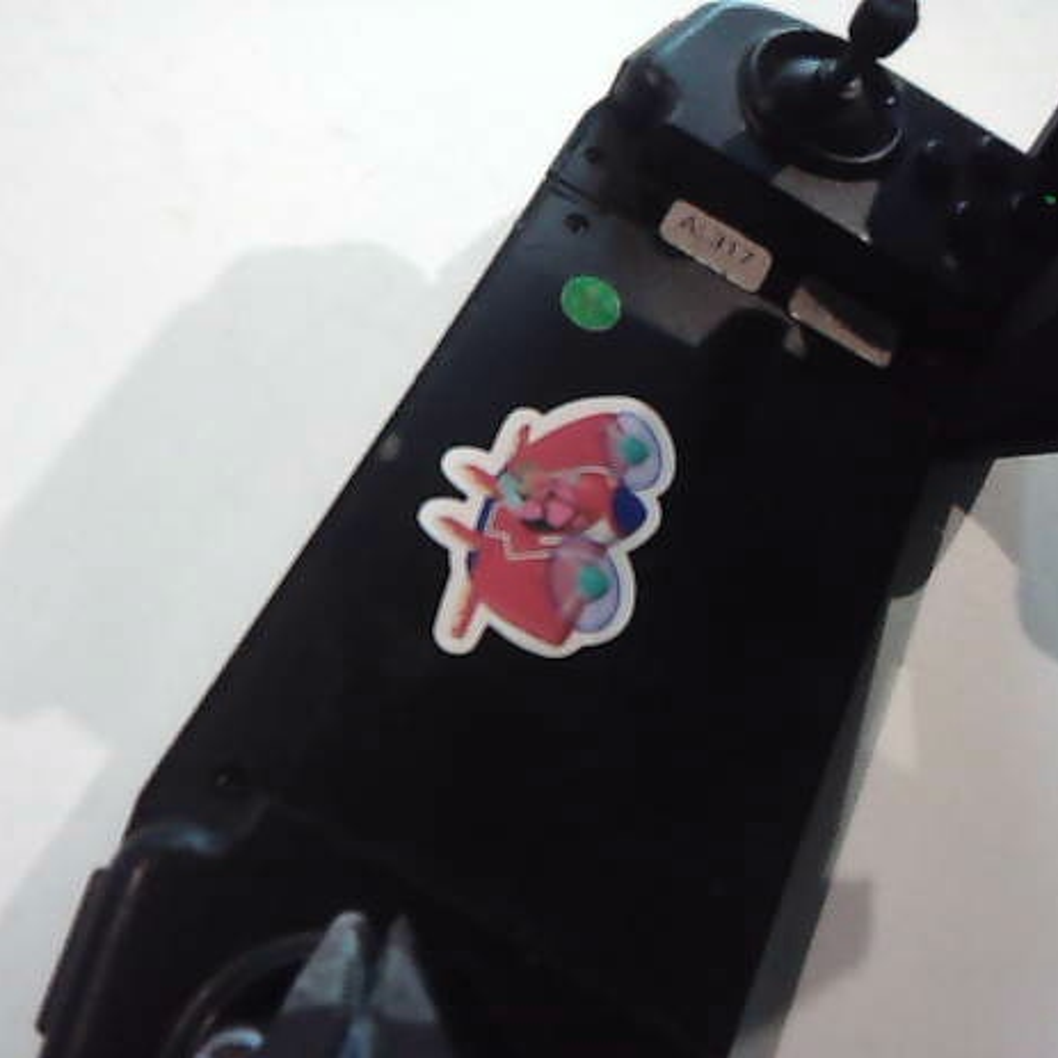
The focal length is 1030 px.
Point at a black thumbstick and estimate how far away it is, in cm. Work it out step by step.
Position in the image: (821, 101)
Opposite edges: (741, 87), (894, 87)
Size in the image = 894 − 741 = 153 px
True size ≈ 2.7 cm
Depth = focal length × true size / size in the image = 1030 × 2.7 / 153 = 18.2 cm
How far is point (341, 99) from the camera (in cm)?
19.9
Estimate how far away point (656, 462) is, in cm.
15.6
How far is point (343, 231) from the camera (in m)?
0.189
